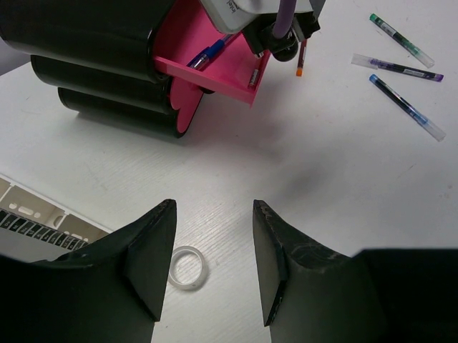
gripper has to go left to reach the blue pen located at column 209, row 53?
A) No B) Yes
B)
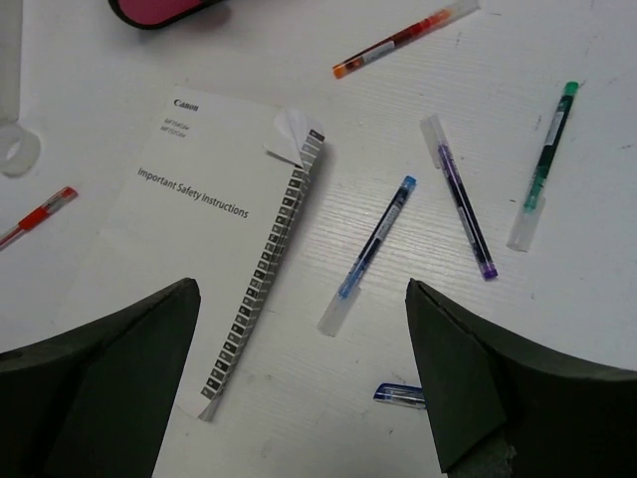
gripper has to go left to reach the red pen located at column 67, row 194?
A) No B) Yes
B)
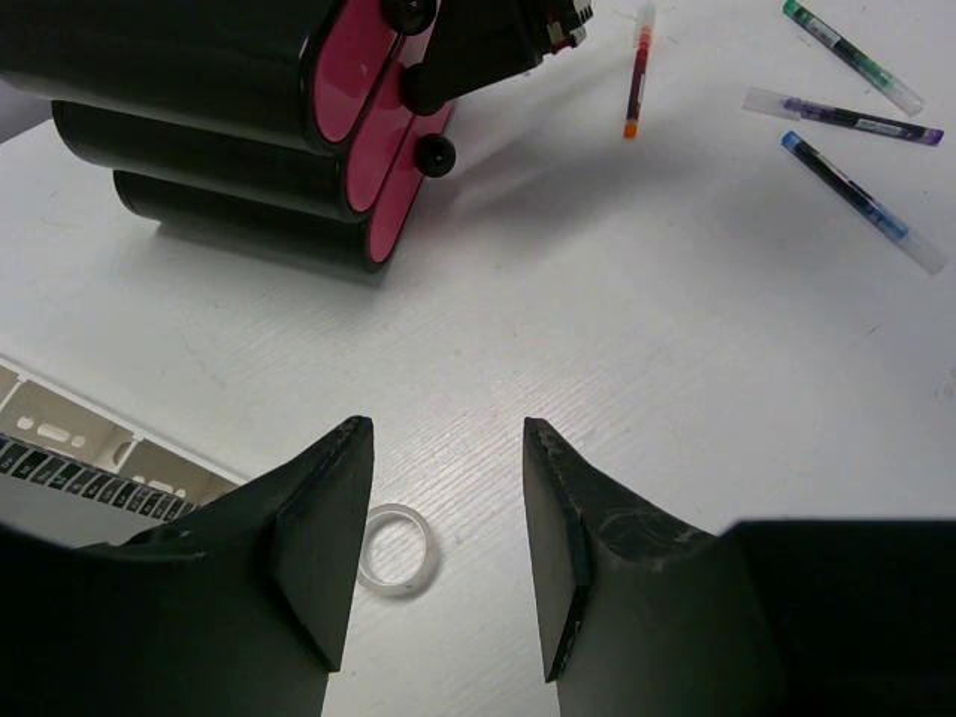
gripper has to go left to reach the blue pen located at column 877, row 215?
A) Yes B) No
B)
